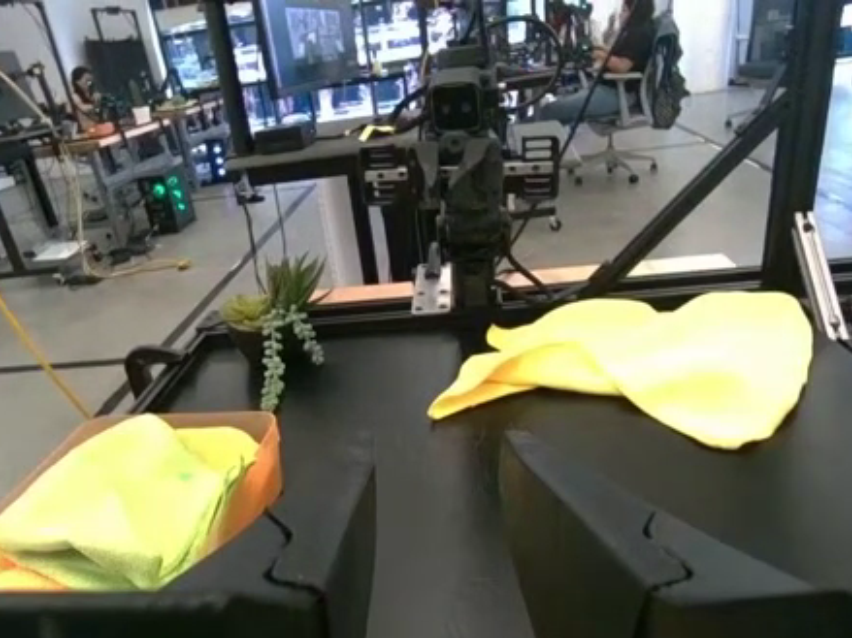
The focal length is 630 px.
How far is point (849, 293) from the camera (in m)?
0.728
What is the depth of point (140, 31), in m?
4.727
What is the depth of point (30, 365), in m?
3.019
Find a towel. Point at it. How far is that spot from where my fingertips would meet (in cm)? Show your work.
Where the fingertips would meet: at (441, 466), depth ≈ 11.0 cm
Towel: at (709, 361), depth ≈ 58.0 cm
Ahead = object depth - fingertip depth = 58.0 - 11.0 = 47.0 cm
Right of the fingertips ≈ 29.2 cm
Down from the fingertips ≈ -1.5 cm
Straight-line distance = sqrt(ahead^2 + right^2 + down^2) = sqrt(47.0^2 + 29.2^2 + (-1.5)^2) = 55.4 cm
